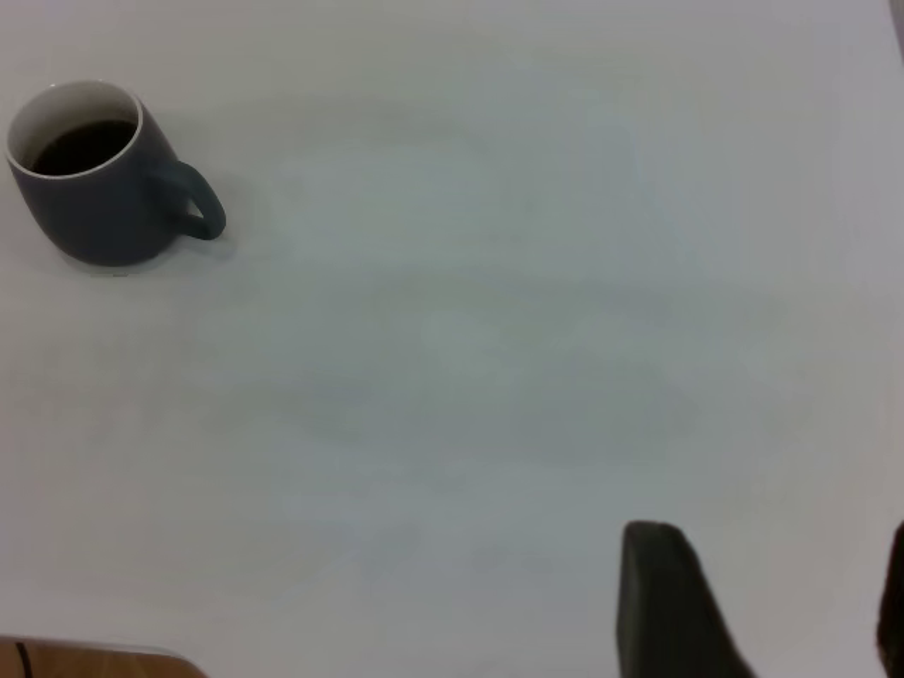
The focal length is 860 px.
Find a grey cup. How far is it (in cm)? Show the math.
Location: (99, 198)
Edge pixels: (45, 232), (164, 135)
Size in pixels = √((164 - 45)² + (232 - 135)²) = 154 px
Real size ≈ 9.8 cm
Depth = focal length × real size / size in pixels = 860 × 9.8 / 154 = 54.7 cm
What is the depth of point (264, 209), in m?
0.601
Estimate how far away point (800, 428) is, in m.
0.518
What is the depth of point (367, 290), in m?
0.567
